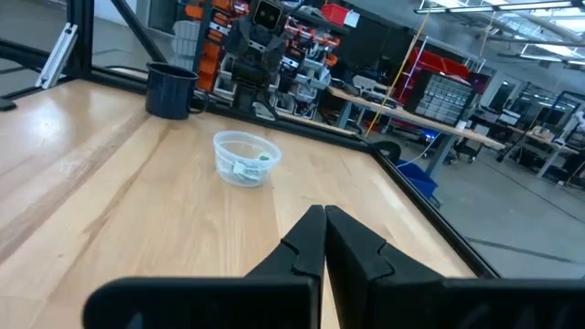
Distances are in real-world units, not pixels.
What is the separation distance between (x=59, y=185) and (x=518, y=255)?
3.238 metres

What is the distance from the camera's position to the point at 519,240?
2834 mm

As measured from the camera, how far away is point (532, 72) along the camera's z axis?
4791 mm

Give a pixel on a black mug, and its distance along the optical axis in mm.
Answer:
(171, 90), 562 mm

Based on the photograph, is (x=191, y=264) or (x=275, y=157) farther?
(x=275, y=157)

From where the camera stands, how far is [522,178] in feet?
17.025

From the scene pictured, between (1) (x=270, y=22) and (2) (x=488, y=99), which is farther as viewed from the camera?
(2) (x=488, y=99)

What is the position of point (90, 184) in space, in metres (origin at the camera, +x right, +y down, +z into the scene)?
(-0.237, 0.021, 0.340)

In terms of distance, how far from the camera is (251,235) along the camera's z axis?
0.351m

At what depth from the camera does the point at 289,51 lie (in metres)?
2.228

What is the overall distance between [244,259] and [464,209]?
3.404 metres

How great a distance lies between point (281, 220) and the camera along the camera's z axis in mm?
397

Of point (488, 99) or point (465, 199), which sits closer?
point (465, 199)

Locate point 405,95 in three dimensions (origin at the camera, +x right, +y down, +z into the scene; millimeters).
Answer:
(1196, -758, 3174)

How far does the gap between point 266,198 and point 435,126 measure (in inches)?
102.05

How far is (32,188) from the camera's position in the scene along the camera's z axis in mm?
304

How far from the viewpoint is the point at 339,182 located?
57.4cm

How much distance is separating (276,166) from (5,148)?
371 mm
